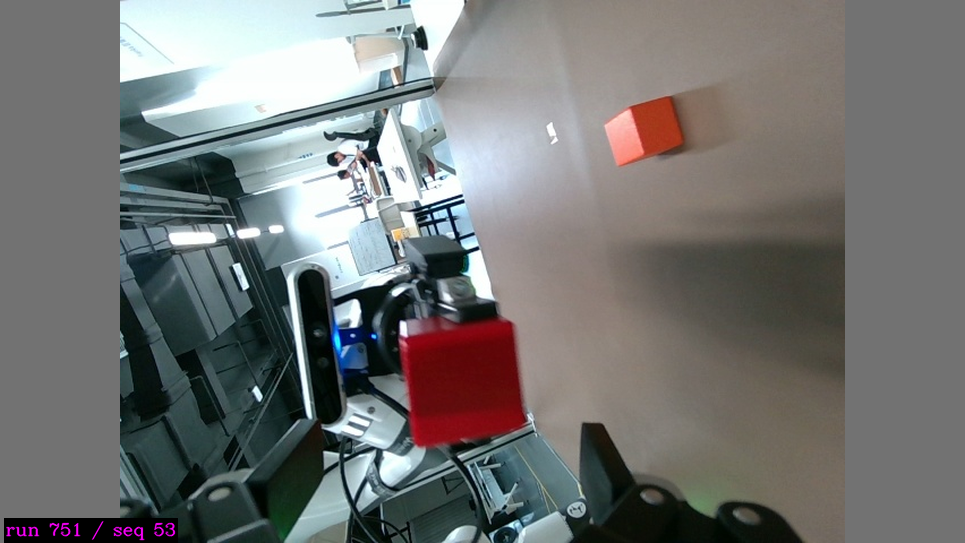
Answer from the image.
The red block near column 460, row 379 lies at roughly 19.4cm from the camera.
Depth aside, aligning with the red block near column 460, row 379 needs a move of 0.0cm to the right and 0.9cm up.
